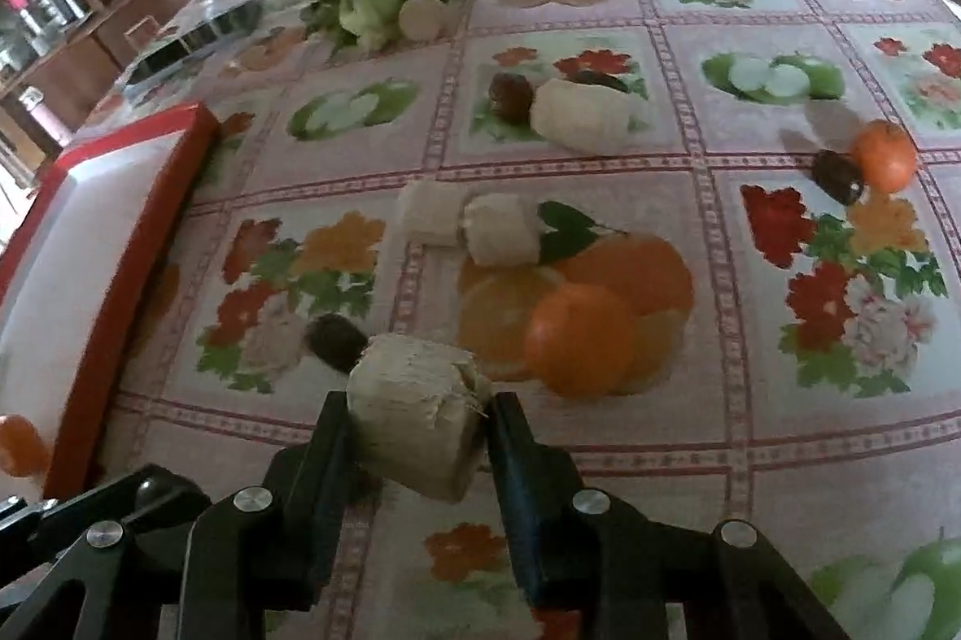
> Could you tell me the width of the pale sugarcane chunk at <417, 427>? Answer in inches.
1.2 in
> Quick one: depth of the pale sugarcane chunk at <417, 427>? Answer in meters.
0.104 m
